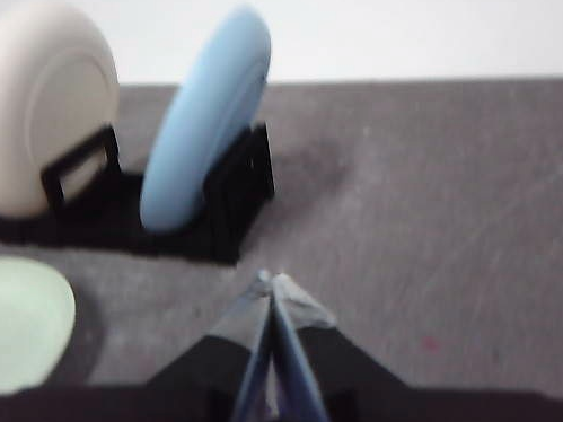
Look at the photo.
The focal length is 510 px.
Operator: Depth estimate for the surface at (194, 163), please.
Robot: The surface at (194, 163) sits about 14.0 in away.
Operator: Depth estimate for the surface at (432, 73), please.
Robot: The surface at (432, 73) sits about 29.5 in away.
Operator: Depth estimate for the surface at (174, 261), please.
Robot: The surface at (174, 261) sits about 17.0 in away.
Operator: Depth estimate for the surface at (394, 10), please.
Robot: The surface at (394, 10) sits about 28.1 in away.
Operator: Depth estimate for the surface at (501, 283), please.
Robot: The surface at (501, 283) sits about 14.6 in away.
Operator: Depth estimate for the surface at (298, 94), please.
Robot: The surface at (298, 94) sits about 29.9 in away.
